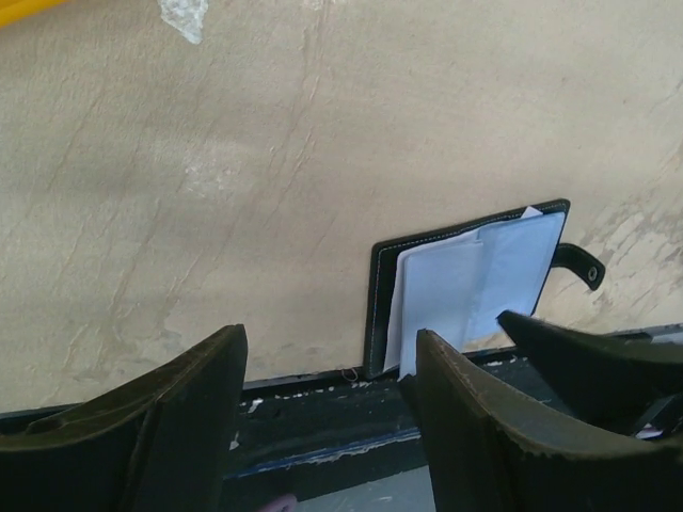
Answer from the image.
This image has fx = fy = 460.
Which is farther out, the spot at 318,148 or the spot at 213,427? the spot at 318,148
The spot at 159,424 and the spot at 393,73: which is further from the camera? the spot at 393,73
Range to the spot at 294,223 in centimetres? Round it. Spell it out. twenty-two centimetres
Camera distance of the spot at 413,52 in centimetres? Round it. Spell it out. twenty-one centimetres
